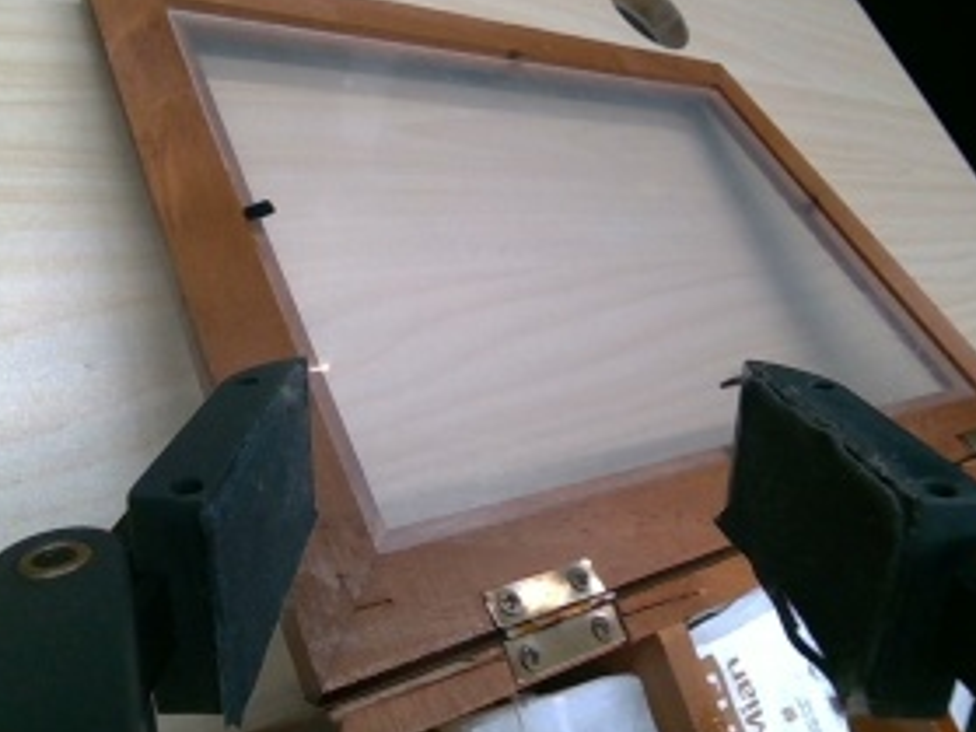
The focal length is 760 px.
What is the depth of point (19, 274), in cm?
16.3
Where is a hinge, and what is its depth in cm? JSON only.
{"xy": [550, 611], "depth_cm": 13.0}
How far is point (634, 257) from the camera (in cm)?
26.9
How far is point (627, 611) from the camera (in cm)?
13.5
